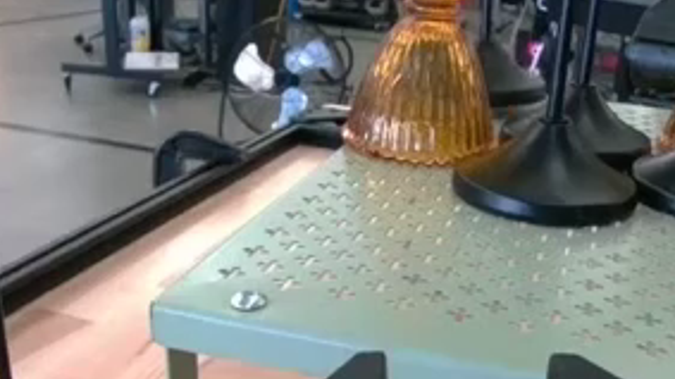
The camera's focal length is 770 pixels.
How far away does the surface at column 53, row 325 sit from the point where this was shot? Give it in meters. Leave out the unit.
0.456
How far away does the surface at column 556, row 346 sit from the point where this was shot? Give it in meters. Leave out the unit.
0.191
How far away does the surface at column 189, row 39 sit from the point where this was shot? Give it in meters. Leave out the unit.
3.726
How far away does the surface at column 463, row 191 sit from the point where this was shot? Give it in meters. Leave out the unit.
0.280
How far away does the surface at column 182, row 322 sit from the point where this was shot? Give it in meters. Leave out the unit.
0.213
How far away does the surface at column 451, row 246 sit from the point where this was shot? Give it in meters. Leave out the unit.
0.245
